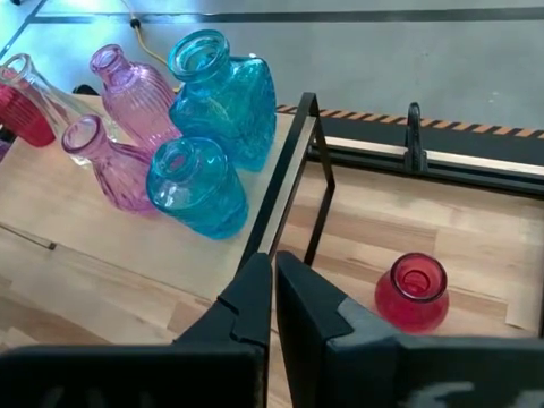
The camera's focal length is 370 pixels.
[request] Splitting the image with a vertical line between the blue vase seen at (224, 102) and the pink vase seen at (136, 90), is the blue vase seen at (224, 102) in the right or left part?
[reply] Right
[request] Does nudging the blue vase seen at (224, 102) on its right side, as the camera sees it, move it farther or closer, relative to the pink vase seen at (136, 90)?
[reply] Closer
